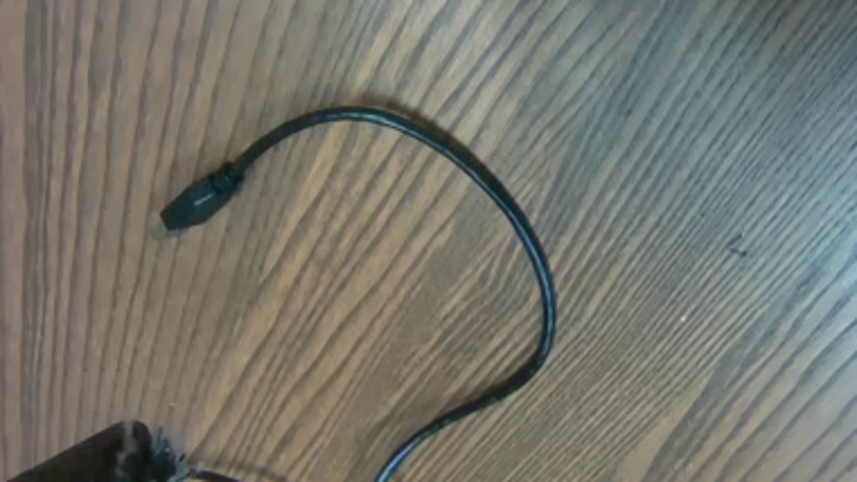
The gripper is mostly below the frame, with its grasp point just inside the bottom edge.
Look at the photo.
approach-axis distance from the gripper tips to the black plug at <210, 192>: 18.0 centimeters
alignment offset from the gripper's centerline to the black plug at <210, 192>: 12.7 centimeters to the left and 4.2 centimeters down
